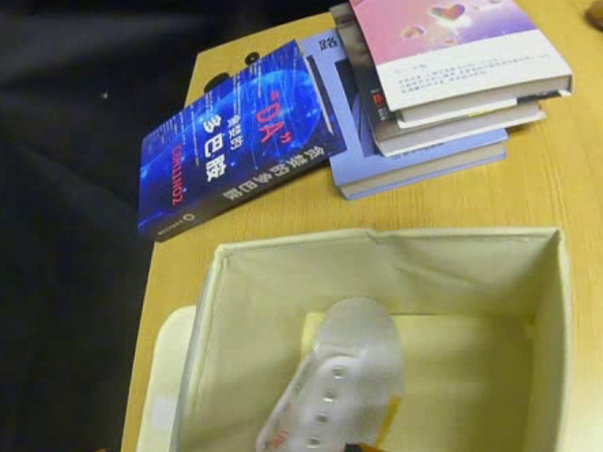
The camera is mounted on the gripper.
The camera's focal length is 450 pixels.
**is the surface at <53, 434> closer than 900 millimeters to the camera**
yes

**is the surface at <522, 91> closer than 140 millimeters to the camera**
no

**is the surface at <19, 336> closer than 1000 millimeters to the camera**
yes

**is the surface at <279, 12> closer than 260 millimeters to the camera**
no

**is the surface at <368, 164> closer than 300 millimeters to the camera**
no

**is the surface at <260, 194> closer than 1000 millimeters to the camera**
yes

